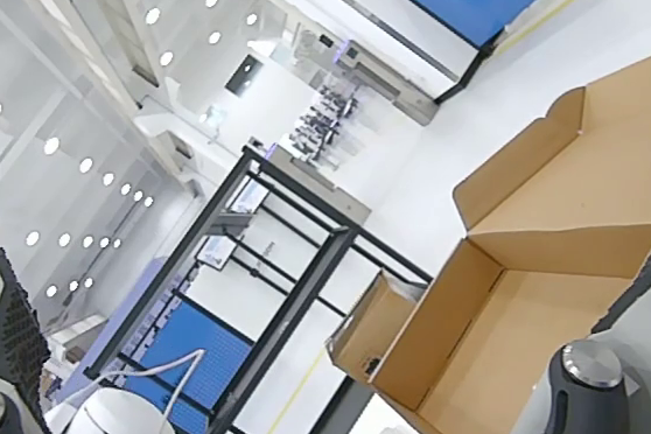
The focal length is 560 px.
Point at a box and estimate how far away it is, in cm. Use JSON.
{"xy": [387, 300], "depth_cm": 161.6}
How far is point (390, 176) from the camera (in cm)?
483.1
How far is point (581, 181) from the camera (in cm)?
55.2
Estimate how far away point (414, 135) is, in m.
4.846
